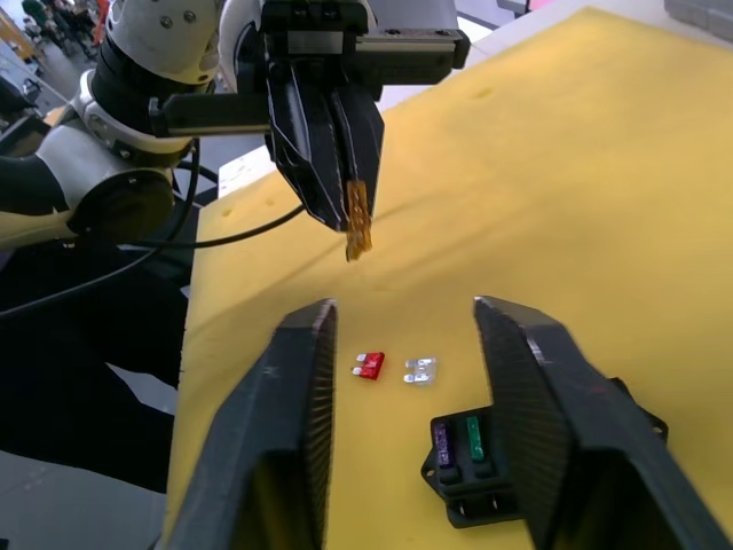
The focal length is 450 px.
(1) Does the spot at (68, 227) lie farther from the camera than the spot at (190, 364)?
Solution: Nope.
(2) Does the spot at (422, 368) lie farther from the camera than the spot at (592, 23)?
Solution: Nope.
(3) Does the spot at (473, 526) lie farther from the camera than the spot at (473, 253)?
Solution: Nope.
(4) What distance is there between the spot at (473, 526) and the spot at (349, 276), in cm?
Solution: 19.6 centimetres.
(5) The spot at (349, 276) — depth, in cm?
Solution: 34.8 centimetres.
